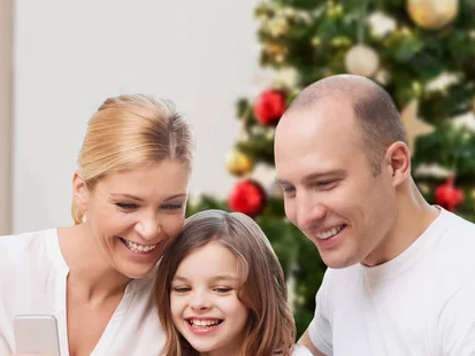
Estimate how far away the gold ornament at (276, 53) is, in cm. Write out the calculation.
Endpoints: (262, 50), (285, 57)
Physical size ≈ 9.0 cm
Apparent size = √((285 - 262)² + (57 - 50)²) = 24 px
Focal length ≈ 900 px
Distance = focal length · physical size / apparent size = 900 · 9.0 / 24 = 337.5 cm
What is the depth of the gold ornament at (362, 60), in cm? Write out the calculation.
Endpoints: (344, 60), (379, 60)
Physical size ≈ 12.2 cm
Apparent size = 379 - 344 = 35 px
Distance = focal length · physical size / apparent size = 900 · 12.2 / 35 = 313.7 cm
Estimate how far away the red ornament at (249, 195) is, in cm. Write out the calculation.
Endpoints: (230, 191), (266, 204)
Physical size ≈ 13.8 cm
Apparent size = √((266 - 230)² + (204 - 191)²) = 38 px
Distance = focal length · physical size / apparent size = 900 · 13.8 / 38 = 326.8 cm
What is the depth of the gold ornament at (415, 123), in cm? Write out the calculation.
Endpoints: (415, 99), (412, 153)
Physical size ≈ 20.8 cm
Apparent size = √((415 - 412)² + (153 - 99)²) = 54 px
Distance = focal length · physical size / apparent size = 900 · 20.8 / 54 = 346.7 cm
